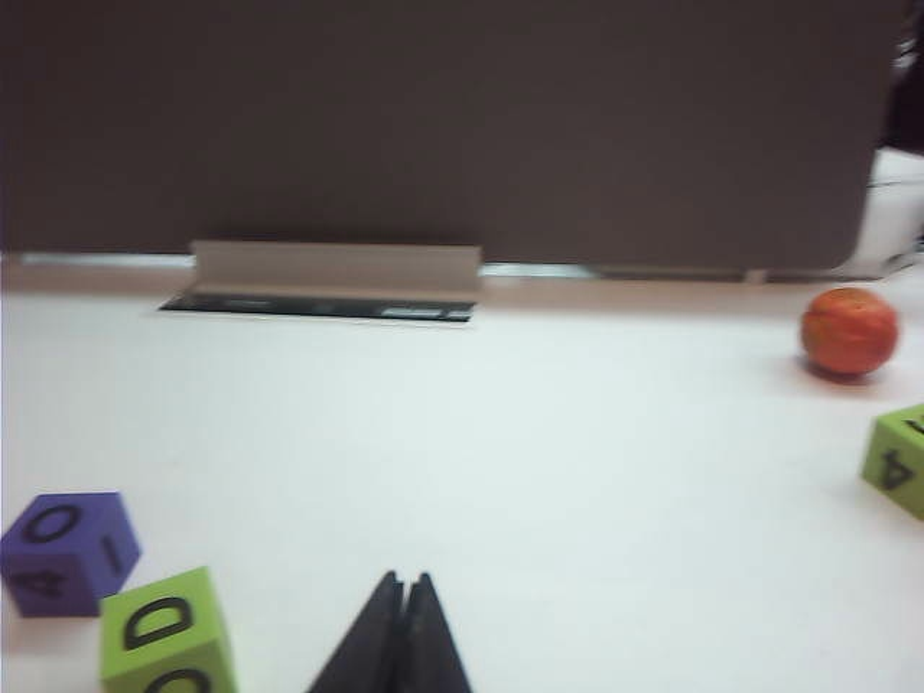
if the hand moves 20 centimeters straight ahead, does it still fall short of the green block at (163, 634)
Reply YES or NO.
NO.
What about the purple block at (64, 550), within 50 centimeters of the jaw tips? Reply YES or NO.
YES.
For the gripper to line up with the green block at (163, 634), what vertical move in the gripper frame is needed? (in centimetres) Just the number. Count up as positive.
-19.4
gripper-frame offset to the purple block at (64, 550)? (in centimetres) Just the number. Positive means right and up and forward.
[-21.4, -20.0, 17.9]
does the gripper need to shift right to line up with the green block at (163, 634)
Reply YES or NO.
NO.
